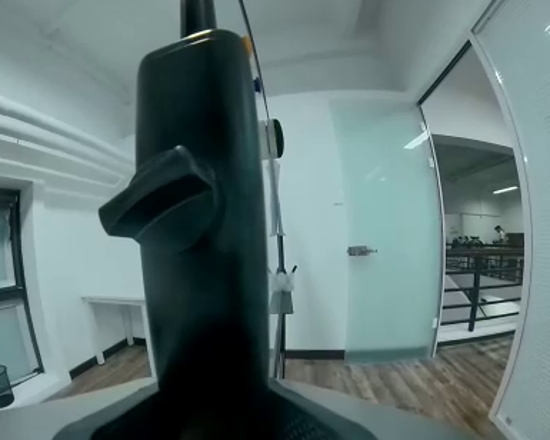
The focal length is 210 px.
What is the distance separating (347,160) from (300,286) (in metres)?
1.196

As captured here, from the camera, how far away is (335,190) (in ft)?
6.537

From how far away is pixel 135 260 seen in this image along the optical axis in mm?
2002

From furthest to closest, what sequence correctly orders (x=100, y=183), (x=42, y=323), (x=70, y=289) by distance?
(x=100, y=183) > (x=70, y=289) > (x=42, y=323)

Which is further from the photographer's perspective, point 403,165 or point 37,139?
point 403,165

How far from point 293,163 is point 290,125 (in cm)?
38.2

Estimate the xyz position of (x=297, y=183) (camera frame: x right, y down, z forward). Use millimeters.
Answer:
(206, -325, 2018)

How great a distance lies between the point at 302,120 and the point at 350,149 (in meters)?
0.506

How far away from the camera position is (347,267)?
1.911 m

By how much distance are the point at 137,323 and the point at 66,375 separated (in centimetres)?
100.4

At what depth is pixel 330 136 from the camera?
204.5 cm

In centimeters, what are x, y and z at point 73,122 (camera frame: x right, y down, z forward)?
(-182.9, -109.8, 151.0)

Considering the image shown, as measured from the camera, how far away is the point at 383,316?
1.842 m

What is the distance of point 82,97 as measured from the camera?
1.617 metres

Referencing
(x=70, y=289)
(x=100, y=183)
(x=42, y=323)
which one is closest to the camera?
(x=42, y=323)

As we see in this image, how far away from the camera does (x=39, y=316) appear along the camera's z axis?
955mm

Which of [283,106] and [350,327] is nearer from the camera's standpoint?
[350,327]

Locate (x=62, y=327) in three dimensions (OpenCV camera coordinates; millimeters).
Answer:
(-1793, 852, 1101)

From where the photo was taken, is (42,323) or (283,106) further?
(283,106)

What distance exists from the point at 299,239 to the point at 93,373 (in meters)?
2.341

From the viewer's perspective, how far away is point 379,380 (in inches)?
57.57

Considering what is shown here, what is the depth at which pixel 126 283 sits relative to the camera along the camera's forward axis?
196.6 centimetres

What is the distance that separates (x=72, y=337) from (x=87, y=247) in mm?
913
